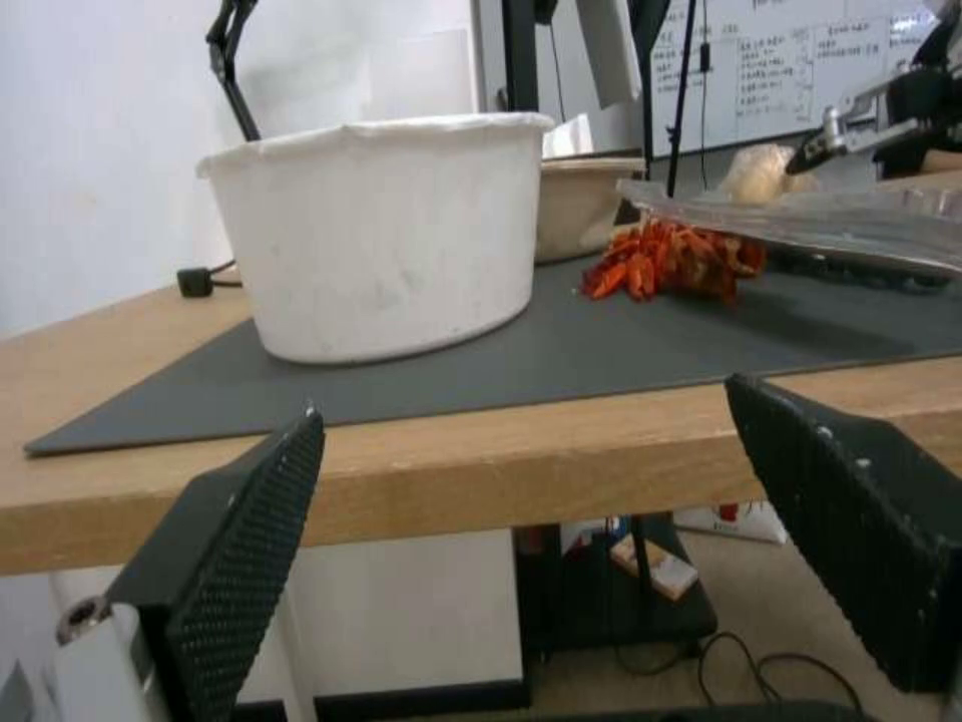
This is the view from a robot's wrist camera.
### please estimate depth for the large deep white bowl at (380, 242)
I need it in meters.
It's about 0.250 m away.

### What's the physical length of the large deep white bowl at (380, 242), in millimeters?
That's around 185 mm.

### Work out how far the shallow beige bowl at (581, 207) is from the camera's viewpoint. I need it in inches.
I'd estimate 18.1 in.

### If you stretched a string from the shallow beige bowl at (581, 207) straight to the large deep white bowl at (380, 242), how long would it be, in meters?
Roughly 0.264 m in a straight line.

